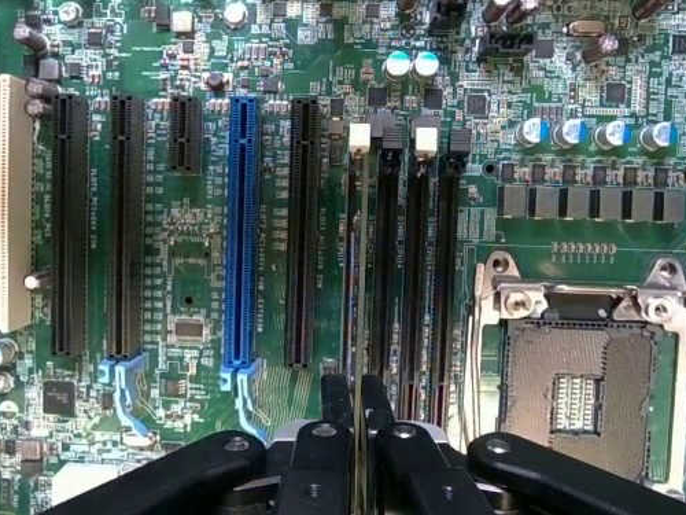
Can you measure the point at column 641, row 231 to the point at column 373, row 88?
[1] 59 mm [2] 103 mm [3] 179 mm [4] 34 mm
[2] 103 mm
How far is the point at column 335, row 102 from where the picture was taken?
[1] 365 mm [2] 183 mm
[2] 183 mm
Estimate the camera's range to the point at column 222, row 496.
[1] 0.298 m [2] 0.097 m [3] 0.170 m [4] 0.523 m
[2] 0.097 m
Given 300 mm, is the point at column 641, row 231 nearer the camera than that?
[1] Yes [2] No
[1] Yes
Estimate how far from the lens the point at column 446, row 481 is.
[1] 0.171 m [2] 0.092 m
[2] 0.092 m
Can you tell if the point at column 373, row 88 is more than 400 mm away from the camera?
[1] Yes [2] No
[2] No
